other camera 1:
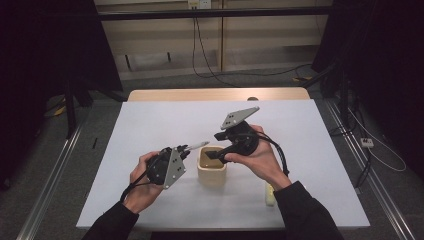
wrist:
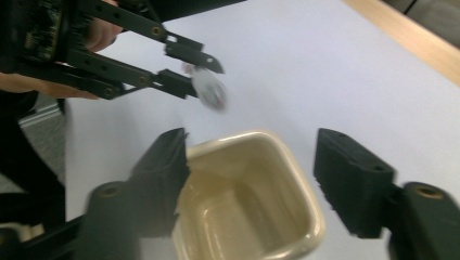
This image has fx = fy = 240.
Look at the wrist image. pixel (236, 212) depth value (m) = 0.234
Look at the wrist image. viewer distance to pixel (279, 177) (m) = 0.160
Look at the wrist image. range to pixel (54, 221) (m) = 0.393
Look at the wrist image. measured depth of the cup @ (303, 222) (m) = 0.131
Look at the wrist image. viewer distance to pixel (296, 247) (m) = 0.118
